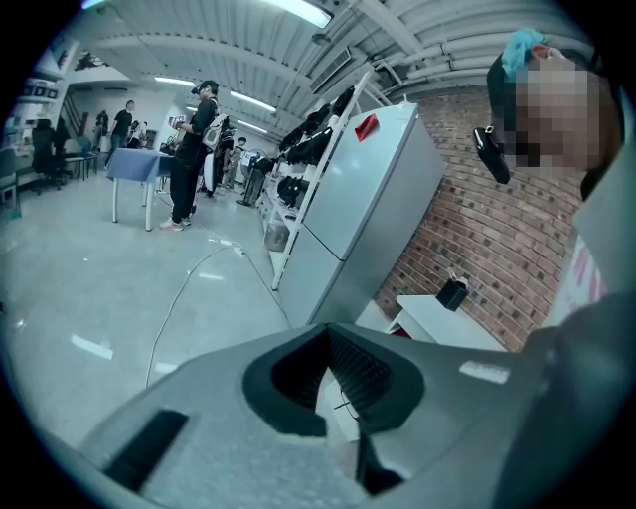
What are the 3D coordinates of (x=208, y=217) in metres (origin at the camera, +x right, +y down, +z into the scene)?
(-1.865, -0.530, 2.092)

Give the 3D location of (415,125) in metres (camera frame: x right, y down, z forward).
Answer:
(0.450, -0.594, 0.524)

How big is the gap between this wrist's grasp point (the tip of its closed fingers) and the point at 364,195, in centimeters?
65.8

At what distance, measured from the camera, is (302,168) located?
1.561 meters

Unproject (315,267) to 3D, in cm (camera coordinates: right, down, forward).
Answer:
(-3.7, 11.0, 88.3)

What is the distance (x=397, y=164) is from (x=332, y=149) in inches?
22.02

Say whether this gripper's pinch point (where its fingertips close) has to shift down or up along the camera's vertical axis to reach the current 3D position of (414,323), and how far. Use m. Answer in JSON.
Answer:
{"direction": "down", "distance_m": 0.191}

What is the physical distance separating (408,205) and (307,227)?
2.177ft

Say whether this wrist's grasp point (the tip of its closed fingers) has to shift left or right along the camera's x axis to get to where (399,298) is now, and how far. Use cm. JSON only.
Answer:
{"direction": "right", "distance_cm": 24.9}

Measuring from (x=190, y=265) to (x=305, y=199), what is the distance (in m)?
1.186

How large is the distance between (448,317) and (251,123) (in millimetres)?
5902

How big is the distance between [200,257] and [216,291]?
0.507m

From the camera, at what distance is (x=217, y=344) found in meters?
0.680

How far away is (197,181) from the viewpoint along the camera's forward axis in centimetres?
141.6

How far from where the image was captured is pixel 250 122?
11.714 feet

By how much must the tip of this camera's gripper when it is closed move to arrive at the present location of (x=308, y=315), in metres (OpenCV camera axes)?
(-0.089, 0.354, 0.765)

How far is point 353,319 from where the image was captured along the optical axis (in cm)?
117.8

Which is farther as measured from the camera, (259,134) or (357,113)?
(259,134)

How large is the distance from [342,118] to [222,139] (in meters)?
2.947

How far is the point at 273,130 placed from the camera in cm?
388.8

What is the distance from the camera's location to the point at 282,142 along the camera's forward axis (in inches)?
107.76

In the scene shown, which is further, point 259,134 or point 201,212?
point 259,134

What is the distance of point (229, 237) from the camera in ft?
6.075

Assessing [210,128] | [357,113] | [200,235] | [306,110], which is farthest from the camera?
[306,110]

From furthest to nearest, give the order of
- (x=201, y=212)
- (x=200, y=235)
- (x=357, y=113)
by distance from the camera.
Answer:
(x=201, y=212) → (x=200, y=235) → (x=357, y=113)

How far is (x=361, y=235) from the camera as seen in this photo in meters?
0.710

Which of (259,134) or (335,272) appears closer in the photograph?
(335,272)
